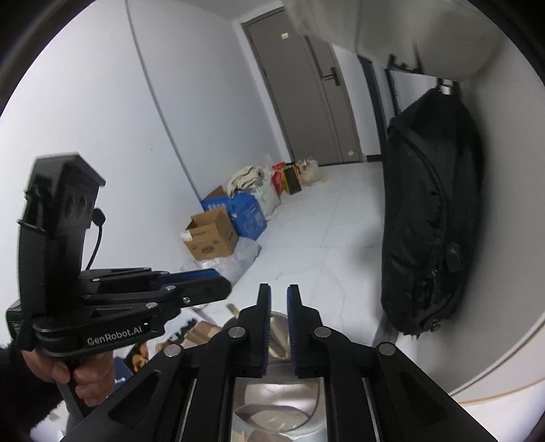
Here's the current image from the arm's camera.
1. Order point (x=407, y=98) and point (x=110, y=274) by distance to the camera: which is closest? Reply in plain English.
Going with point (x=110, y=274).
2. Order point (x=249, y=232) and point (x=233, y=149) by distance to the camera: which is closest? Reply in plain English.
Going with point (x=249, y=232).
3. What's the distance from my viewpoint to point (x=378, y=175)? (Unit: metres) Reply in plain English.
That's 1.69 meters.
